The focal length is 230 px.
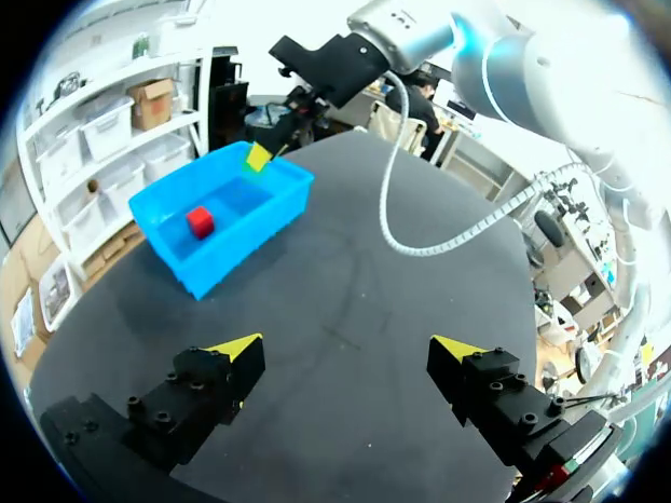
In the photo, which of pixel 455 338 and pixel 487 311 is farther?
pixel 487 311

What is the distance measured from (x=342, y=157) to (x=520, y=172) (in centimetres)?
246.8

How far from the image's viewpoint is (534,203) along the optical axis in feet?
5.926

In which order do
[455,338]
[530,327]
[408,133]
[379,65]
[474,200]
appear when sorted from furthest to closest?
[408,133] > [474,200] > [530,327] > [455,338] > [379,65]

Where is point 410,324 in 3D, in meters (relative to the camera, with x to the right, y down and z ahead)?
(0.098, 0.096, 0.278)

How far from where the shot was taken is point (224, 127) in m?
1.348

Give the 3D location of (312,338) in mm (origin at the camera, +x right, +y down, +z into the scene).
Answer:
(-26, 95, 237)

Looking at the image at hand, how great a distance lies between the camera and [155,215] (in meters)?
0.256

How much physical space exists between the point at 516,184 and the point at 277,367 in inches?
118.23

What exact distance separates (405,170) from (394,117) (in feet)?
4.112

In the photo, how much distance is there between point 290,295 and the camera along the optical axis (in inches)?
10.45

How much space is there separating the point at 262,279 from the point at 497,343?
0.377 meters

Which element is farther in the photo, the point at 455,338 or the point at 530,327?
the point at 530,327

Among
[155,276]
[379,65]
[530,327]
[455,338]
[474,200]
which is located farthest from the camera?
[474,200]

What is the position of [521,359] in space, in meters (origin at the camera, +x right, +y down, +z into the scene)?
(0.329, 0.194, 0.269)

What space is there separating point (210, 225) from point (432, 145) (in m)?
2.278

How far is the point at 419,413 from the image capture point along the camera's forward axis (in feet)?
0.650

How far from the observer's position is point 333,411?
7.37 inches

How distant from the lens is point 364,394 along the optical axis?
20.6 cm

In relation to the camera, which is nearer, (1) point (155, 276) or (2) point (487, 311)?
(1) point (155, 276)

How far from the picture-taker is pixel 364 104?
2536 millimetres

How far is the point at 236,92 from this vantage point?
3.922 ft

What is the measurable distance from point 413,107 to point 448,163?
3.901 ft
